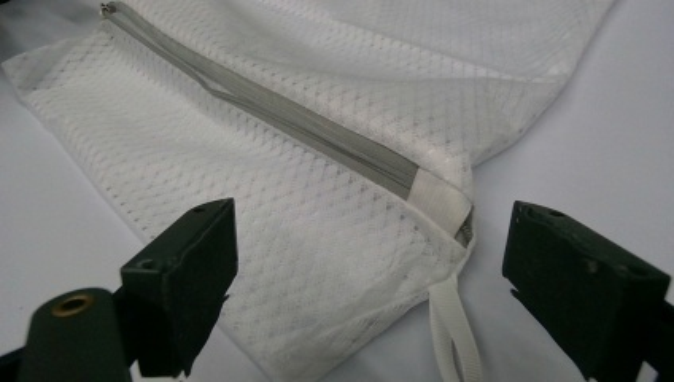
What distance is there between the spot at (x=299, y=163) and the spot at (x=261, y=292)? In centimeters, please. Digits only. 6.1
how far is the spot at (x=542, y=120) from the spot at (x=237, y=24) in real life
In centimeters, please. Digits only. 17.3
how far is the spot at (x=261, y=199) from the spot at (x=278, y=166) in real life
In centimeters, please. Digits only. 1.9
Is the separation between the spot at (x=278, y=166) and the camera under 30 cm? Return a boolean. true
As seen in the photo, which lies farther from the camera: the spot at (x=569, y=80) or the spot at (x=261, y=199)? spot at (x=569, y=80)
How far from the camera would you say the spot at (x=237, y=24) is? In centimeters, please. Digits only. 20.1
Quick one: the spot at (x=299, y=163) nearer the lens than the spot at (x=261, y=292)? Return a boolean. false
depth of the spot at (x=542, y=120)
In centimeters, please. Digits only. 16.7
